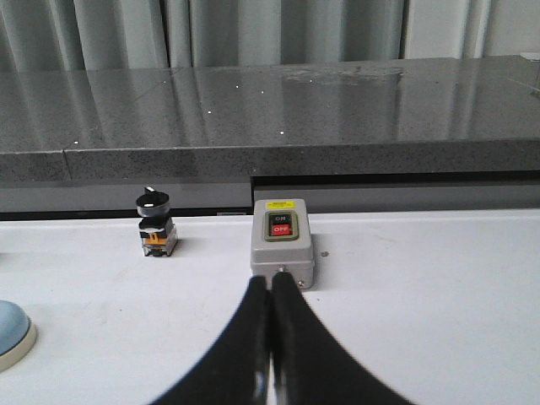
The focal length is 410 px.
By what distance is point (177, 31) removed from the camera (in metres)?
1.045

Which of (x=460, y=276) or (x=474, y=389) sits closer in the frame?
(x=474, y=389)

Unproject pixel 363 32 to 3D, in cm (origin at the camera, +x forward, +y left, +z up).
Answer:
(109.0, -25.0, 41.8)

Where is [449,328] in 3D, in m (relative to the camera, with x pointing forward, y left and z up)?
(0.352, -0.153, -0.114)

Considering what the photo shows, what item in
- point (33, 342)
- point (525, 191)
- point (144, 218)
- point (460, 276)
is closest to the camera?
point (33, 342)

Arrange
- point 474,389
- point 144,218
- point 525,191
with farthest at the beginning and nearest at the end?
1. point 525,191
2. point 144,218
3. point 474,389

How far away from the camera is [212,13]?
1049 mm

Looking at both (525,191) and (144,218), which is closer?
(144,218)

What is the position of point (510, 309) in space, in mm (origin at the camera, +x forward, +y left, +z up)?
(371, -215, -103)

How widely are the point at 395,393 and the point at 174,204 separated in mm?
505

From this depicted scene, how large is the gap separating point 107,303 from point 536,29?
3.844 ft

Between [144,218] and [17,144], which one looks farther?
[17,144]

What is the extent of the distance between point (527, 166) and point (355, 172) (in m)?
0.199

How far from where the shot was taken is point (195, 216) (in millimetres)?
556

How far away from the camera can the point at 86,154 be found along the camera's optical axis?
1.656 ft

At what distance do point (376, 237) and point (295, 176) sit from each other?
12.7 cm

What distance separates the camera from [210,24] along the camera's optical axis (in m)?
1.058

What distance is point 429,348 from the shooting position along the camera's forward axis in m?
0.333

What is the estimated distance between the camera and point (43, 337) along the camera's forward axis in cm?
36.1

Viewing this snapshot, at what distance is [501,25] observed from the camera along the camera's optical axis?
1044 mm

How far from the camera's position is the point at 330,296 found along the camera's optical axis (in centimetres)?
39.5

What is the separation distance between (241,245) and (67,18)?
2.945 ft

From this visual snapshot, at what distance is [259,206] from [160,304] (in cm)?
14.4
